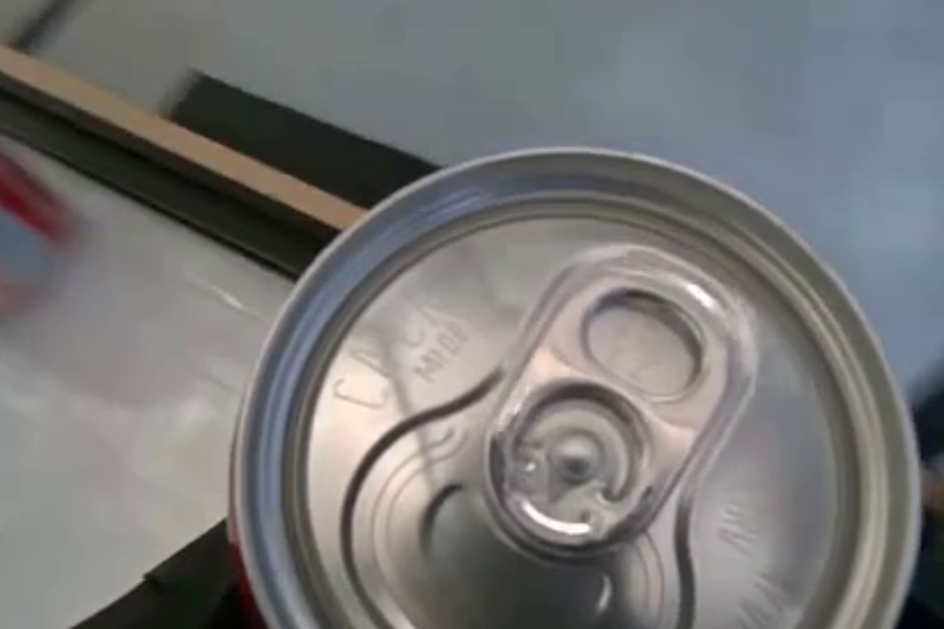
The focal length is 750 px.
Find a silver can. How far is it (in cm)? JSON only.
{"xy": [575, 492], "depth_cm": 6.5}
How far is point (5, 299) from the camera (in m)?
0.285
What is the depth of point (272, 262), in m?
0.283
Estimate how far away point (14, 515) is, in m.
0.270
